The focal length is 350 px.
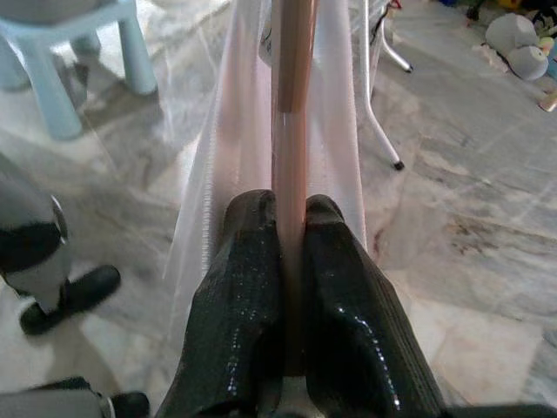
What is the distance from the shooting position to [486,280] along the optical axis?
1.04m

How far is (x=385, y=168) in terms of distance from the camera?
1171 millimetres

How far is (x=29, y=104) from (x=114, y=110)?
222mm

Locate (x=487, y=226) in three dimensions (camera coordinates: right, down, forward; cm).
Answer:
(67.5, 6.8, 114.5)

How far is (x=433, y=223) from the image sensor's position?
3.605ft

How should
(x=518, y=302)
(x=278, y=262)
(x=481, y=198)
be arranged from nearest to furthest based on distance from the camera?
(x=278, y=262)
(x=518, y=302)
(x=481, y=198)

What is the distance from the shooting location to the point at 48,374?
700mm

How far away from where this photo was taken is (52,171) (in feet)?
3.02

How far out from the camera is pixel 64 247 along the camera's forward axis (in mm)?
507

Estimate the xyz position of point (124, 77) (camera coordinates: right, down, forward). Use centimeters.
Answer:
(-48.3, -40.2, 112.0)

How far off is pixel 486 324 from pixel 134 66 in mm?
1217

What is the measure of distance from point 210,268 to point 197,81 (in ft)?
4.02

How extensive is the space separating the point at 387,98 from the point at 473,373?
957mm

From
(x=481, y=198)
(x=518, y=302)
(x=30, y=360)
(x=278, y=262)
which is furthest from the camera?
(x=481, y=198)

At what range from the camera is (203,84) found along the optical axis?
1181 millimetres

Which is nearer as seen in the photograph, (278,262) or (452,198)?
(278,262)

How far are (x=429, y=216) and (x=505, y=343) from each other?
1.294ft

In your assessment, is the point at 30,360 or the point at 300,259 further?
the point at 30,360

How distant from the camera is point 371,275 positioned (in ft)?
0.20

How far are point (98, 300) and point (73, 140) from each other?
464 mm

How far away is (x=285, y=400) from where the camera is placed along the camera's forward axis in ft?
0.21

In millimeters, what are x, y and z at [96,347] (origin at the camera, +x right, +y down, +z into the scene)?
(-379, 294, 740)

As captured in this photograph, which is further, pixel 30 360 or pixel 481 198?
pixel 481 198
